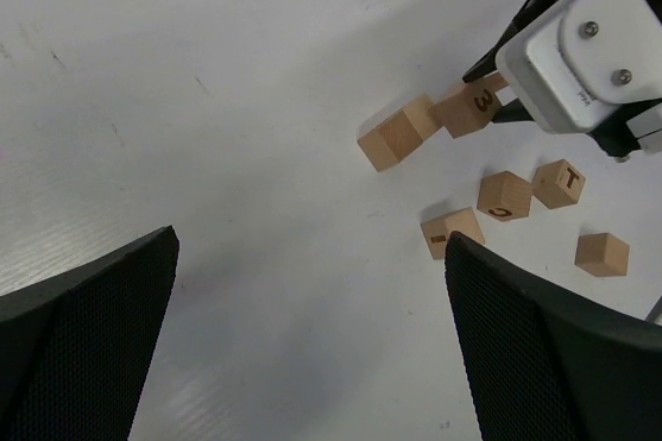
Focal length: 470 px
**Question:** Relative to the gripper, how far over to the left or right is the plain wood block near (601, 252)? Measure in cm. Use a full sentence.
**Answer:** The lateral shift required before the jaws line up with the plain wood block near (601, 252) is 24.6 cm right.

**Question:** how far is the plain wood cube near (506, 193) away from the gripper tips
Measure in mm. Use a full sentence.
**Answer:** The plain wood cube near (506, 193) sits 267 mm from the gripper's fingertips.

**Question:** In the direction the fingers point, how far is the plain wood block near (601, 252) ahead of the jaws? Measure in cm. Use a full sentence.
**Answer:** Ignoring sideways offset, the plain wood block near (601, 252) is ahead of the fingertips along the gripper's axis by 13.2 cm.

